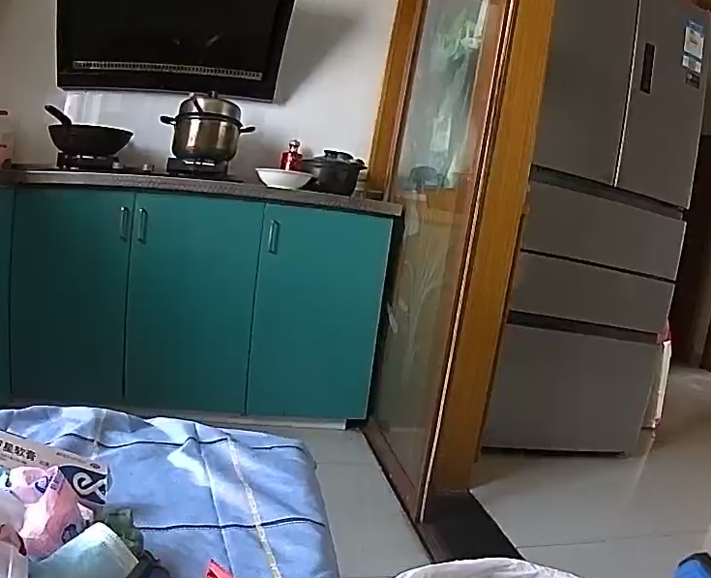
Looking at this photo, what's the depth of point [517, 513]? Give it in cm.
~158.2 cm
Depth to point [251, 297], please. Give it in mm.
~1896 mm
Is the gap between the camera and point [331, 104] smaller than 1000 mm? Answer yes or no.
no
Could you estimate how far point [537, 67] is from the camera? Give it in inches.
~58.5 in
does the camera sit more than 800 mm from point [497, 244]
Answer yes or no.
yes
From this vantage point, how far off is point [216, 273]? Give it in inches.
~73.3 in
